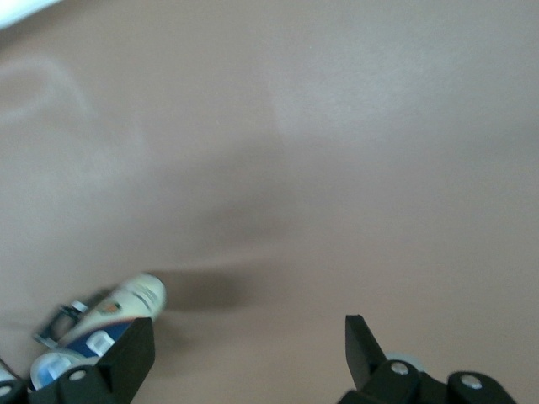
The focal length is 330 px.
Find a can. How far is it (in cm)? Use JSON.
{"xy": [139, 298], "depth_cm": 49.0}
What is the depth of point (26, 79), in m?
0.501
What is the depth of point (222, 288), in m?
0.554
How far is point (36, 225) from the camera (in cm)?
55.6
